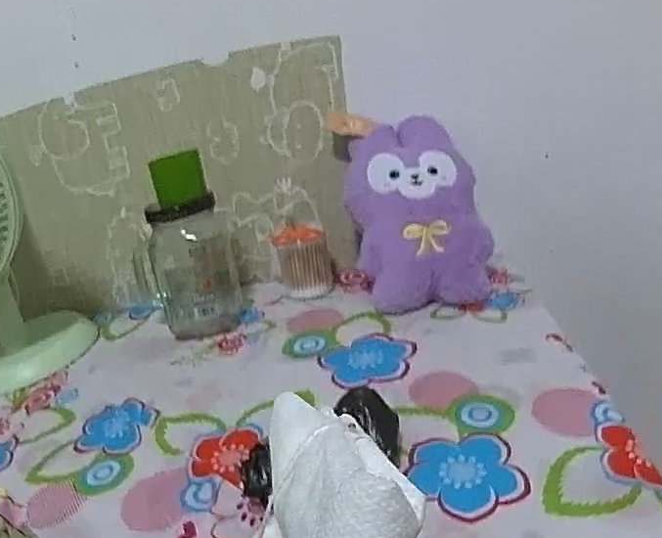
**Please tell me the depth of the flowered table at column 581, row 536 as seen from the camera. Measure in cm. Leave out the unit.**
27.9

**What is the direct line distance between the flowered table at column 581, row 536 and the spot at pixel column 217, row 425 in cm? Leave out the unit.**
27.5

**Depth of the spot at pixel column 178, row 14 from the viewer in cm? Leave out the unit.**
62.6

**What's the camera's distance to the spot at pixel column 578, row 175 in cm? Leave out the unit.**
68.5

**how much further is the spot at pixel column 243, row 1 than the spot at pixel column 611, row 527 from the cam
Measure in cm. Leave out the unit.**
34.3

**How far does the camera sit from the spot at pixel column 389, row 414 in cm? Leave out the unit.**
36.6

